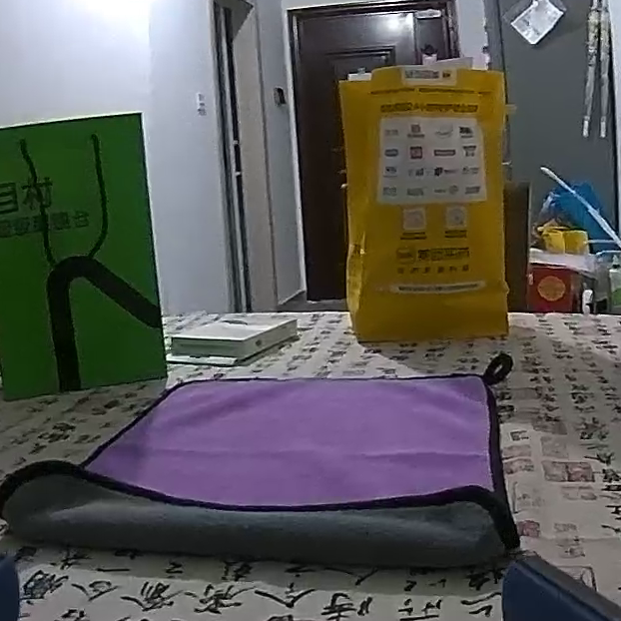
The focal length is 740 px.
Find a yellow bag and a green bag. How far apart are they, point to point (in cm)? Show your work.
Yellow bag: at (424, 132), depth ≈ 74.2 cm
Green bag: at (64, 195), depth ≈ 68.5 cm
Gap in the image plane ≈ 37.2 cm
Depth gap = 74.2 - 68.5 = 5.7 cm
Total distance = √(gap in the image plane² + depth gap²) = √(37.2² + 5.7²) = 37.6 cm
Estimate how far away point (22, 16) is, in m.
3.060
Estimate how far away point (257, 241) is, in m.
4.427
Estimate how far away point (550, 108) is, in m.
3.023
